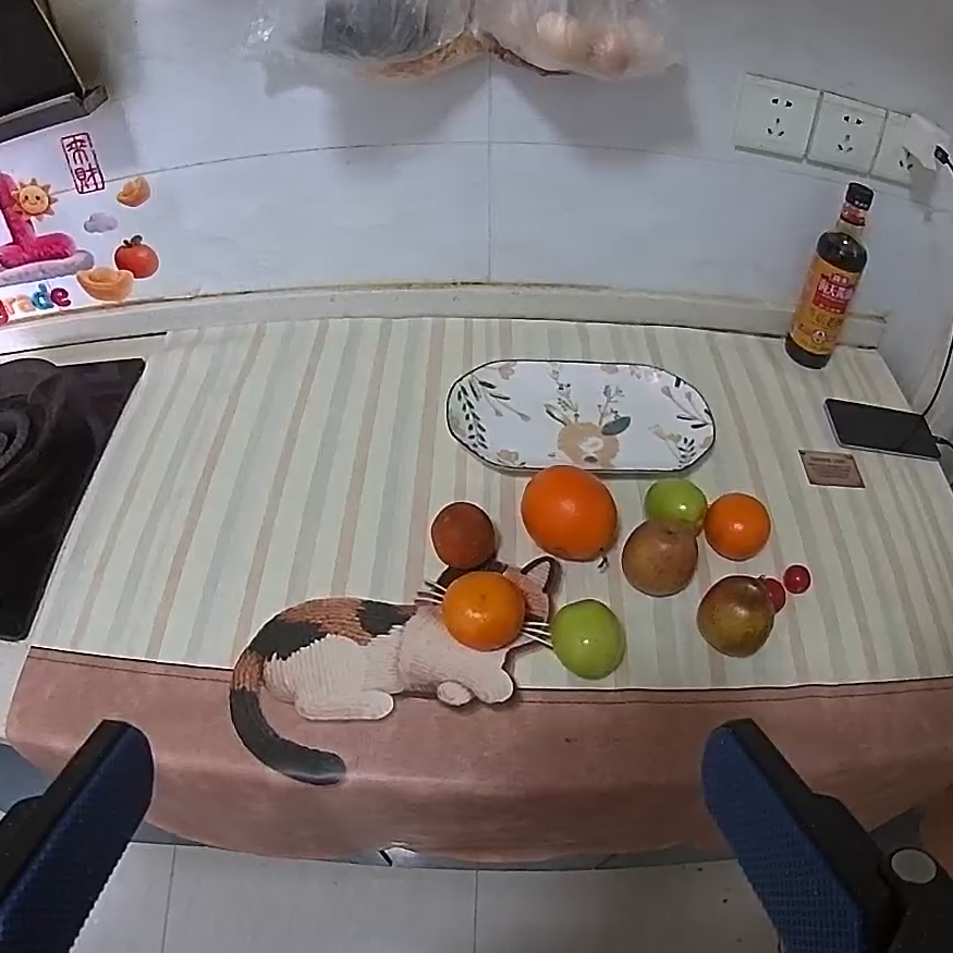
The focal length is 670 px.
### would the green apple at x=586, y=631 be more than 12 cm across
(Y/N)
N

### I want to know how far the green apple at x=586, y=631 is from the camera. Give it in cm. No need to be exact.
49 cm

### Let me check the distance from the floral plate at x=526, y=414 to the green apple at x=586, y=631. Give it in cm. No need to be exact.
27 cm

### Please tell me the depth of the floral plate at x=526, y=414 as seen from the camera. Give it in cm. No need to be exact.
68 cm

